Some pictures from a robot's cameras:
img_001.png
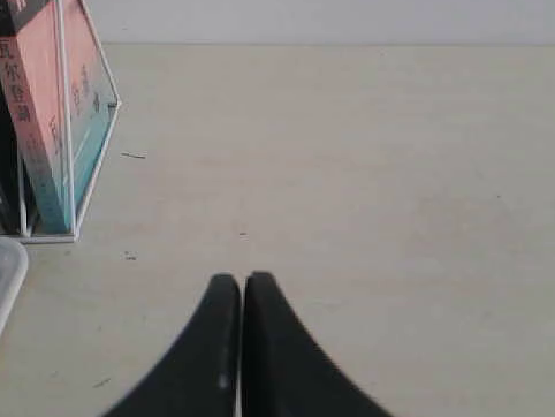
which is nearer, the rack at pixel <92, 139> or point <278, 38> the rack at pixel <92, 139>
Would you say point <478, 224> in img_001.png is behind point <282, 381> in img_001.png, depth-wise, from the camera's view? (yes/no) yes
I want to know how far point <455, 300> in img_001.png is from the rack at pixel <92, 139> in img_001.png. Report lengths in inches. 11.9 inches
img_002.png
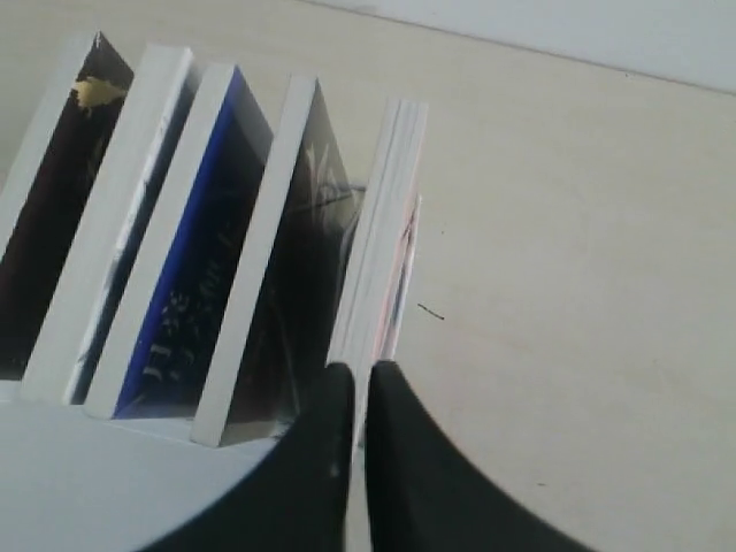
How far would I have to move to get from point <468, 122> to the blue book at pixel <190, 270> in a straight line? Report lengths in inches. 11.4 inches
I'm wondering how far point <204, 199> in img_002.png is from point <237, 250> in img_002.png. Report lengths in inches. 1.9 inches
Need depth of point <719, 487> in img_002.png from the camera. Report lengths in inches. 14.8 inches
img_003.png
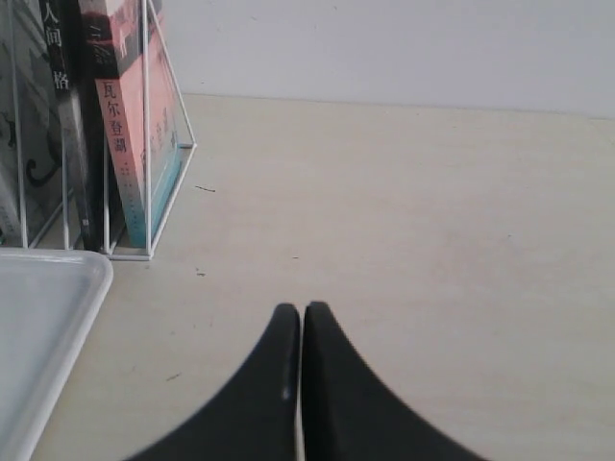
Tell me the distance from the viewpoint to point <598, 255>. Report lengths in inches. 16.1 inches
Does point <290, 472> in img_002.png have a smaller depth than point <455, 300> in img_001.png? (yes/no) yes
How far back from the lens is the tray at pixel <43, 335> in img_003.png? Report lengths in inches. 12.8 inches
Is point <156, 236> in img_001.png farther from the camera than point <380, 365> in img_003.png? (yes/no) yes
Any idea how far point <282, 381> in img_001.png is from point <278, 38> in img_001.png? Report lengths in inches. 24.0 inches
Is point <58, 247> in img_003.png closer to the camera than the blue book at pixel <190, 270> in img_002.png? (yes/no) no
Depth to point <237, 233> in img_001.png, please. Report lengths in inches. 15.8 inches
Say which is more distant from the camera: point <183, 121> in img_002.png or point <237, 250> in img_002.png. point <237, 250> in img_002.png
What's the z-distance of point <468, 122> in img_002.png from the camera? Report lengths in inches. 17.8 inches
